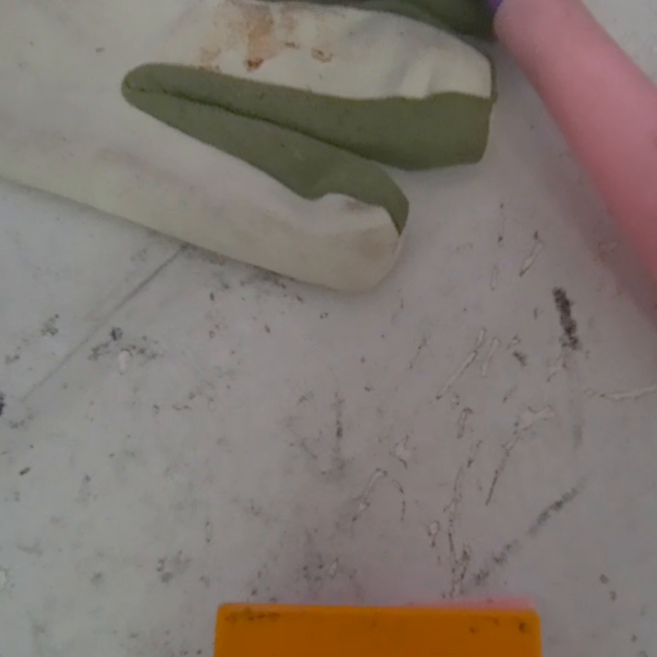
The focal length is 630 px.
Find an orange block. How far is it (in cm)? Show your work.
Position in the image: (285, 644)
Endpoints: (215, 646), (540, 645)
Size in pixels = sqrt((540 - 215)^2 + (646 - 645)^2) = 325 px
Real size ≈ 5.7 cm
Distance from the camera = focal length * real size / size in pixels = 630 * 5.7 / 325 = 11.0 cm
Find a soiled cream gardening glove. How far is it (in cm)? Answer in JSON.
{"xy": [81, 39], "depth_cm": 16.6}
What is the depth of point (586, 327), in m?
0.15
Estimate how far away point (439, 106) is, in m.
0.16
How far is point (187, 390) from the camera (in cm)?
15.1
